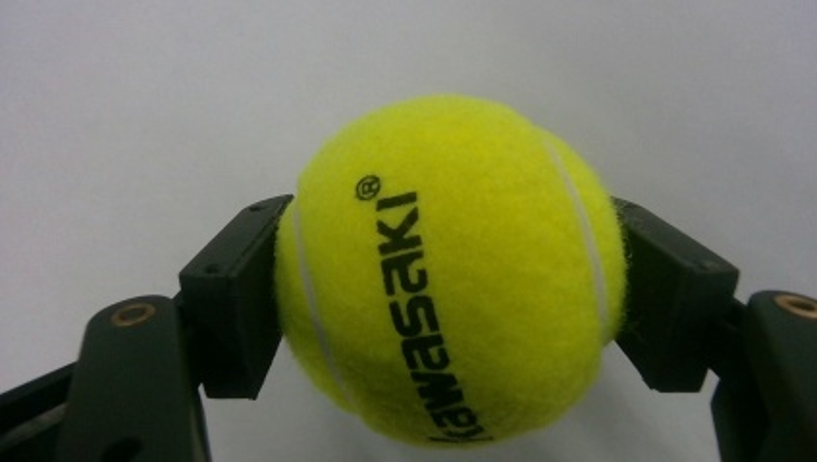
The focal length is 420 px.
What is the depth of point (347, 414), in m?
0.134
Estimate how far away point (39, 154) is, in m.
0.167
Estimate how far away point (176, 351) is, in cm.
6.1
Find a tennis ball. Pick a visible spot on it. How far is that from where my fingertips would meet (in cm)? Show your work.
Where the fingertips would meet: pixel (440, 255), depth ≈ 11.2 cm
Tennis ball: pixel (449, 258), depth ≈ 6.4 cm
Ahead = object depth - fingertip depth = 6.4 - 11.2 = -4.8 cm
Right of the fingertips ≈ -0.2 cm
Down from the fingertips ≈ -0.2 cm
Straight-line distance = sqrt(ahead^2 + right^2 + down^2) = sqrt((-4.8)^2 + (-0.2)^2 + (-0.2)^2) = 4.8 cm
